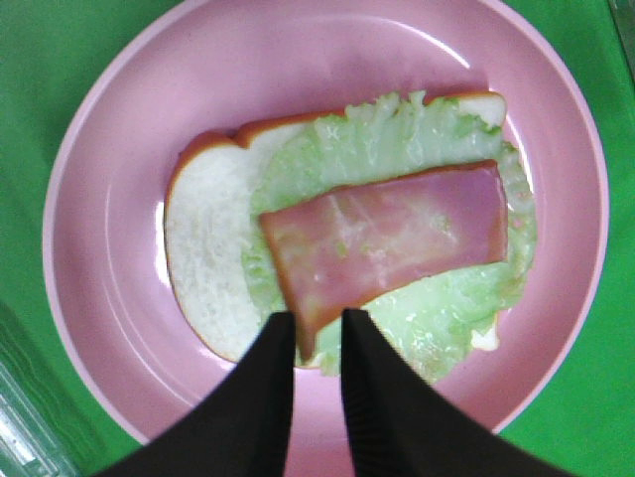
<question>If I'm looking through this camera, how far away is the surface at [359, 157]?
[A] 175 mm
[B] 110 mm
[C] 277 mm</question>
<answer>A</answer>
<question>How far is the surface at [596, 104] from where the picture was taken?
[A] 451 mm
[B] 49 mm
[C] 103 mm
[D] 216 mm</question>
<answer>D</answer>
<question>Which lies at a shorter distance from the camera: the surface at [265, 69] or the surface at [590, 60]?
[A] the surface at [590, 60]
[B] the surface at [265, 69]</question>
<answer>B</answer>
